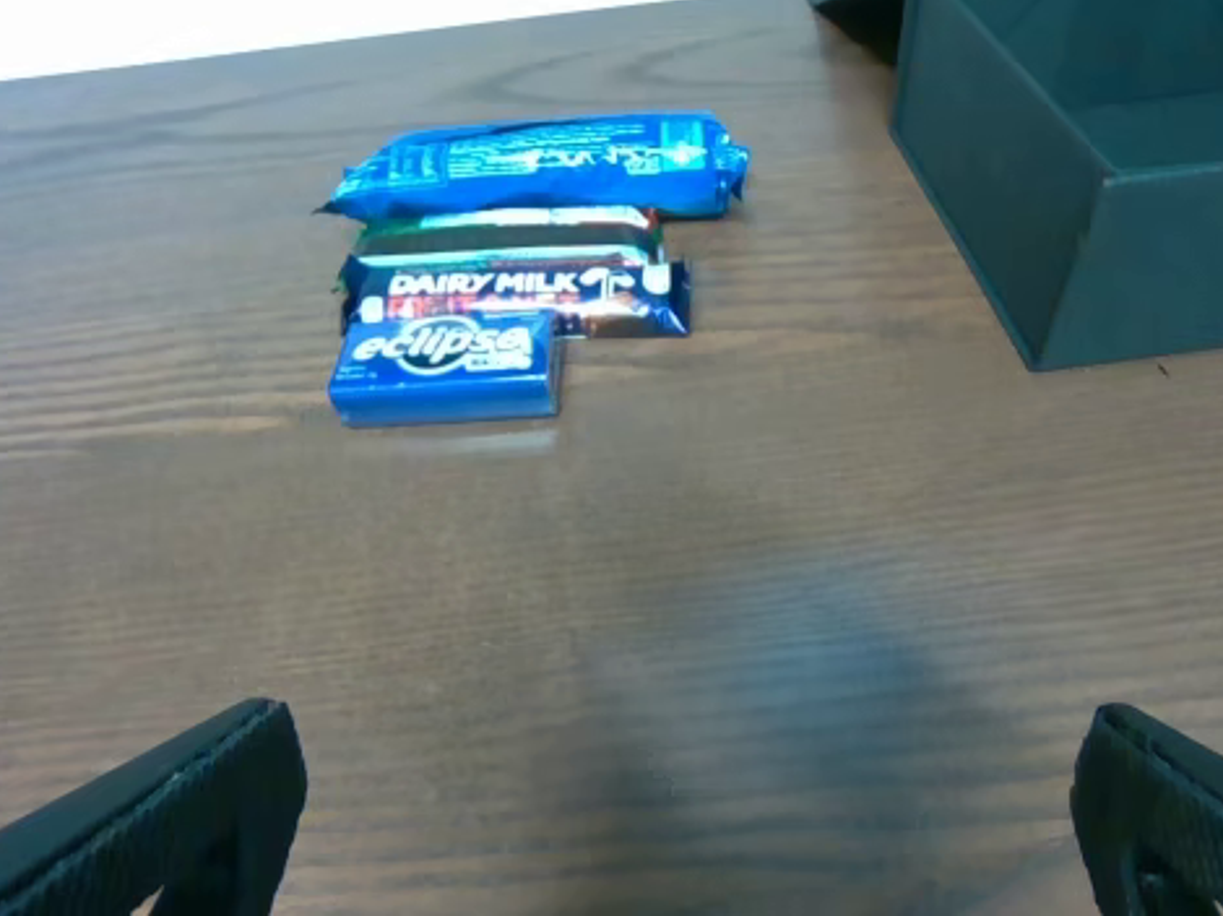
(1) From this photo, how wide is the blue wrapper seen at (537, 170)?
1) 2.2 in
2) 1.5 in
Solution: 2
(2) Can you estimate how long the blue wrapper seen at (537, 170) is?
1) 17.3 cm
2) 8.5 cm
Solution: 1
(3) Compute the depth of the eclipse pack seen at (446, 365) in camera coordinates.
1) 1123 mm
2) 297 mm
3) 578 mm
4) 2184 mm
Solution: 2
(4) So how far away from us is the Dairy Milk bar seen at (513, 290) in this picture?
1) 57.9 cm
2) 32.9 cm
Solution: 2
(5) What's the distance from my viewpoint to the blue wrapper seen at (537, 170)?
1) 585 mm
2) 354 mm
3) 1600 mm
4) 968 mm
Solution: 2
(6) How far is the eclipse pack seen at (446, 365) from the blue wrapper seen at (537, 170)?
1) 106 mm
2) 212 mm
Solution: 1
